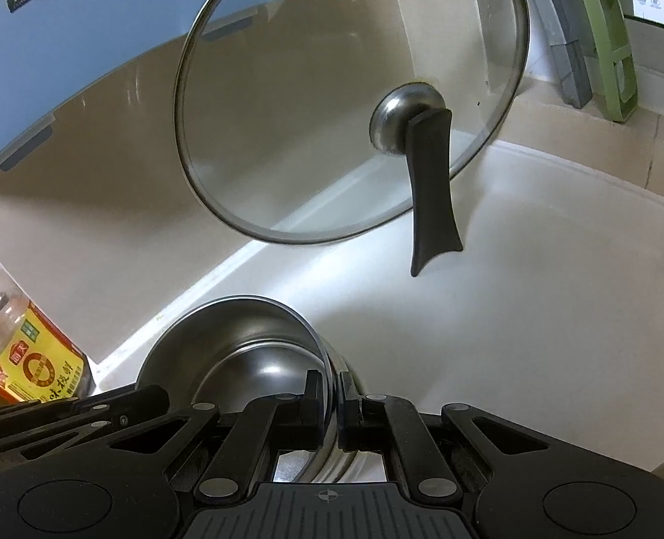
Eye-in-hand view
Distance of the point at (x=82, y=99) from the lens? (Unit: cm) Round it.
Roughly 20 centimeters from the viewpoint.
Given the point at (x=166, y=317) and the point at (x=84, y=328), return the one closer to the camera.
The point at (x=84, y=328), by the look of it.
how much behind the point at (x=621, y=162) is the point at (x=394, y=2)
(Unit: cm) Round it.
Looks like 6 centimeters.
